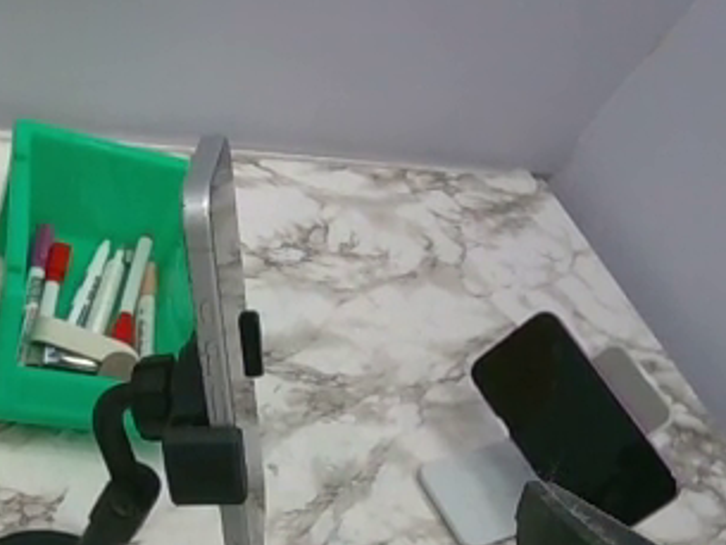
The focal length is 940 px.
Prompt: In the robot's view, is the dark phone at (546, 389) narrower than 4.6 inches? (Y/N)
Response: Y

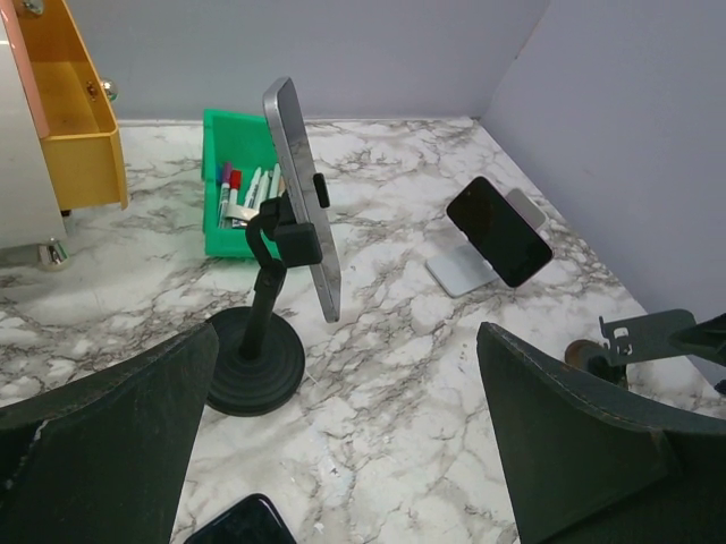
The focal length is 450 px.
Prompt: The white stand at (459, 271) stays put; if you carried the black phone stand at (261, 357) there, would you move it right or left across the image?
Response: Right

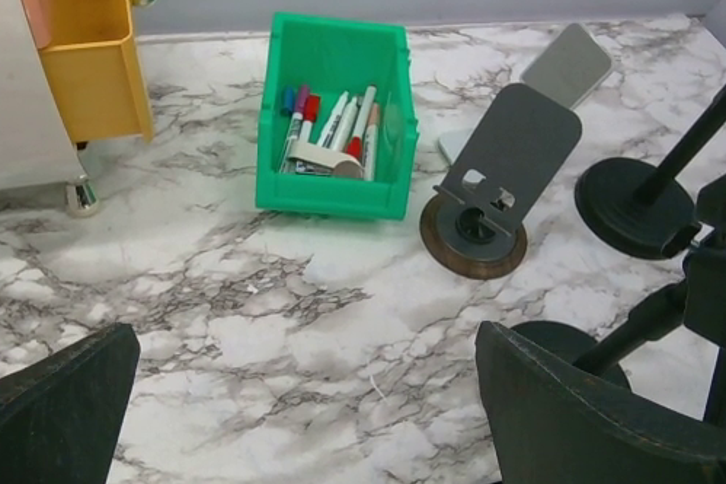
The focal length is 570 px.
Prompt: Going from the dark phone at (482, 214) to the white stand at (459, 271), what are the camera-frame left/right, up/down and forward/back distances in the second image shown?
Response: 0.9 inches to the left, 2.9 inches down, 1.3 inches forward

